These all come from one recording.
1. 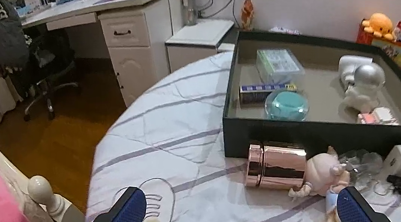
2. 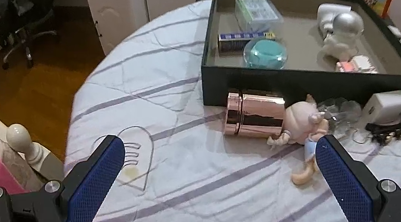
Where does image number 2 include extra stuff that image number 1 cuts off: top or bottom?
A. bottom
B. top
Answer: A
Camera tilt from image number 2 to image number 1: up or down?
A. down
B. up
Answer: B
